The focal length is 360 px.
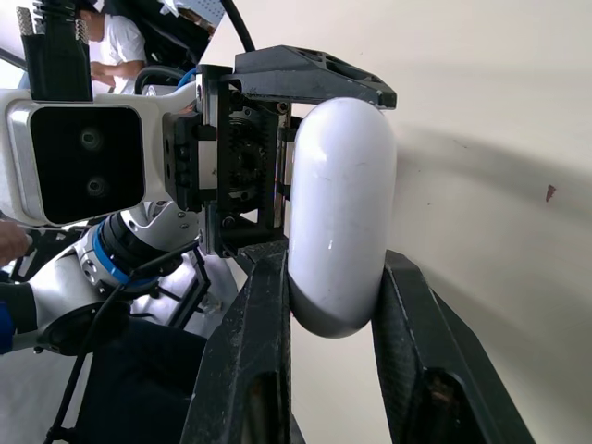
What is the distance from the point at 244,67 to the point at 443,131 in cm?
11.9

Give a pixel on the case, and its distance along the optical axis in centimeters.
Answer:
(337,213), 7.0 centimeters

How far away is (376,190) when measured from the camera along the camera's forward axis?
70mm

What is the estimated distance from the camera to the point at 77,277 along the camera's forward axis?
0.923 feet

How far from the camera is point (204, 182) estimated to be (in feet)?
0.49

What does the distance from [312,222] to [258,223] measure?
9.6 centimetres

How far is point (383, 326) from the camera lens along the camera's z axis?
75 millimetres

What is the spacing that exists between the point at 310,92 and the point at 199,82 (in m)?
0.06

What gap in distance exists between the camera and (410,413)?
0.06 m

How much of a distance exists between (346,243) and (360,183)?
12mm

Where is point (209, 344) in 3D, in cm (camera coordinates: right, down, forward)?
(-1.6, 2.1, 6.4)

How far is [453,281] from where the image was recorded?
16.2cm

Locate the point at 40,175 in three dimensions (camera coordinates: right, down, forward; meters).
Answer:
(-0.089, -0.017, 0.123)

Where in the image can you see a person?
(101, 38)

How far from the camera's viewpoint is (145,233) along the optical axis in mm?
259

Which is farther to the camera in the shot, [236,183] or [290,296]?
[236,183]

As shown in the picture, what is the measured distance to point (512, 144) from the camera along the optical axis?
0.531ft

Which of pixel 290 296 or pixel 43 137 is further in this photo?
pixel 43 137

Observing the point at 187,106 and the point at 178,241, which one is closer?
the point at 187,106
